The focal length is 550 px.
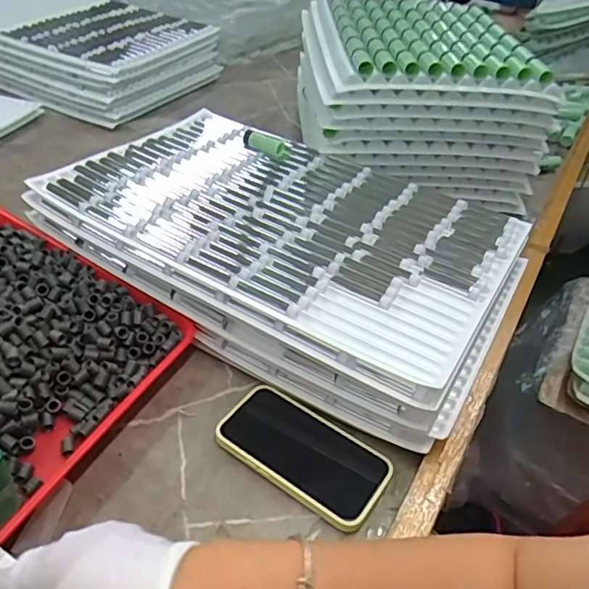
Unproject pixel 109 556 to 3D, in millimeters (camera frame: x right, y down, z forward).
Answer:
(-100, 142, 300)

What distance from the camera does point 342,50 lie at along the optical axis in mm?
753

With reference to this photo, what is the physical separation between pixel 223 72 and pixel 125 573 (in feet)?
3.55

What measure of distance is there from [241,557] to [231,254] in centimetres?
31.1

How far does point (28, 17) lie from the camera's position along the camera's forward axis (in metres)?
1.08

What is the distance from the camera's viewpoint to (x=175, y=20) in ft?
3.74

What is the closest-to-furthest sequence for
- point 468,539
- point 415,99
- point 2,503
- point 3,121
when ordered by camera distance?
point 2,503 < point 468,539 < point 415,99 < point 3,121

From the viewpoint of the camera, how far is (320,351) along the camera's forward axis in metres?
0.49

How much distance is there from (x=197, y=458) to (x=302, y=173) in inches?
14.98

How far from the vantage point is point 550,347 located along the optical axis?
93.3 centimetres

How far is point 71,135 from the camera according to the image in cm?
92.8

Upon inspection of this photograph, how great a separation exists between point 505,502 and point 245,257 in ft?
2.50

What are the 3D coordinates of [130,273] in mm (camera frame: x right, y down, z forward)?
(-173, -22, 583)

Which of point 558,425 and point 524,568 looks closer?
point 524,568

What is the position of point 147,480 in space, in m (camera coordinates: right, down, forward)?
(-0.124, 0.157, 0.467)

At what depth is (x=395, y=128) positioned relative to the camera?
0.73m

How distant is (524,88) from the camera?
71.3cm

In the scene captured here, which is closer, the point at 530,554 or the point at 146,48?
the point at 530,554

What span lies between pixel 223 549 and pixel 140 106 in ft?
2.86

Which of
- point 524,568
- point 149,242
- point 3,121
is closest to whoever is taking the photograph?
point 524,568

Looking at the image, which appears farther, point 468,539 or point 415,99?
point 415,99

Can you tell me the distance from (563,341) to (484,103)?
44.9 cm

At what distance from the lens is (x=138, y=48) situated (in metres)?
1.01
